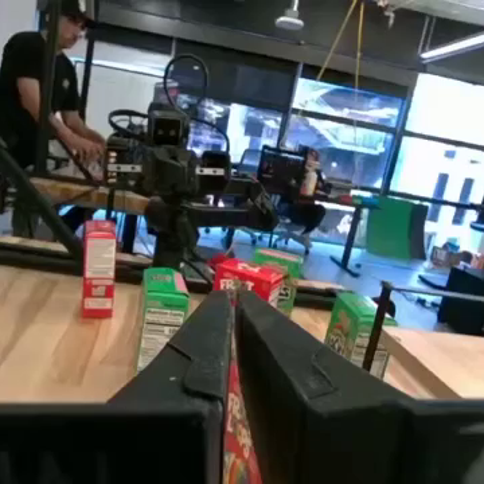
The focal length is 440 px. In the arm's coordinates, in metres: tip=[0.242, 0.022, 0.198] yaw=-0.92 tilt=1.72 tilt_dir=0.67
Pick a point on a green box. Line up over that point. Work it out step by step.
Green box: pixel (164, 287)
Where the gripper would land: below the picture
Error right in the picture ≈ -0.024 m
Error up in the picture ≈ 0.296 m
Picture right, in the arm's axes = (cos(yaw), sin(yaw)) = (cos(-0.92), sin(-0.92)) = (0.606, -0.796)
Picture up, in the arm's axes = (-sin(yaw), cos(yaw)) = (0.796, 0.606)
Move = error right × picture right + error up × picture up = -0.024 × (0.606, -0.796) + 0.296 × (0.796, 0.606) = (0.221, 0.198) m
New position = tip + move = (0.242, 0.022) + (0.221, 0.198) = (0.463, 0.220) m
Length of the move = √(0.221² + 0.198²) = 0.297 m
Already lined up (within 0.02 m)? 0.297 ≥ 0.02, so no
